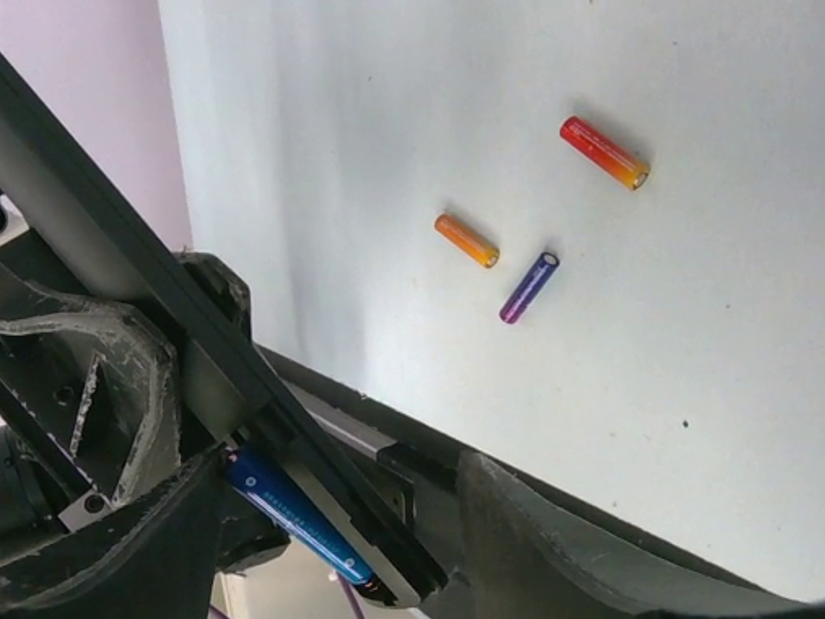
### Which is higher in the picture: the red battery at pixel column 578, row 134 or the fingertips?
the red battery at pixel column 578, row 134

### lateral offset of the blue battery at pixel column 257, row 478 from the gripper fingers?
left by 2 cm

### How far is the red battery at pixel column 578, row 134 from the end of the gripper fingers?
20 cm

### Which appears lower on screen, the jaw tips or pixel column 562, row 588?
pixel column 562, row 588

